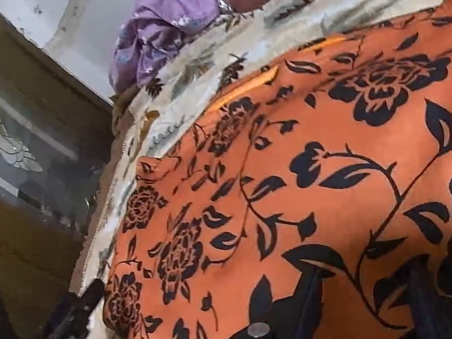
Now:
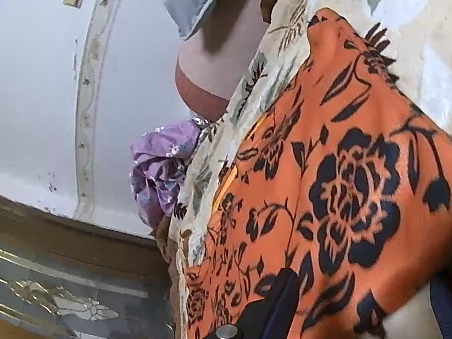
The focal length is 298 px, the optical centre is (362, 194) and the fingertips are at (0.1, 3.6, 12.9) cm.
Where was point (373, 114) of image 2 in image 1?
out of view
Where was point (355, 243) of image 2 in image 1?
out of view
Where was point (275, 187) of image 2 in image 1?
[378, 139]
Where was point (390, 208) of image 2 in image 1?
out of view
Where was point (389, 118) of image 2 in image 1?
out of view
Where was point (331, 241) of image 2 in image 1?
out of view
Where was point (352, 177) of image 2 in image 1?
out of view
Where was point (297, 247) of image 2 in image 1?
[405, 238]
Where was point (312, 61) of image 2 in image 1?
[450, 20]
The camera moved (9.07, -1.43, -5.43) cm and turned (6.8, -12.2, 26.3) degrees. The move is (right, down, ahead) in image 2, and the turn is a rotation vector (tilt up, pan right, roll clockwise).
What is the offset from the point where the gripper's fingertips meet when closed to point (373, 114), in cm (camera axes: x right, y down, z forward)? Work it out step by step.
In image 1: out of view, so can't triangulate
Depth ≈ 13.9 cm
Right of the camera ≈ 0.5 cm
Down from the camera ≈ -3.9 cm
From the fingertips = (right, down, depth) − fingertips = (0.5, -3.9, 13.9) − (0.1, 3.6, 12.9) = (0.4, -7.5, 1.0) cm
Is that point where the fingertips would close? no
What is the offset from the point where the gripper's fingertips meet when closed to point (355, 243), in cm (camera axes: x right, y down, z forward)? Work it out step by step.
In image 1: out of view, so can't triangulate
Depth ≈ 13.4 cm
Right of the camera = (x − centre x) × depth / focal length = (355 − 362) × 13.4 / 298 = -0.3 cm
Down from the camera = (y − centre y) × depth / focal length = (243 − 194) × 13.4 / 298 = 2.2 cm
From the fingertips = (right, down, depth) − fingertips = (-0.3, 2.2, 13.4) − (0.1, 3.6, 12.9) = (-0.4, -1.4, 0.5) cm
Is that point where the fingertips would close? maybe
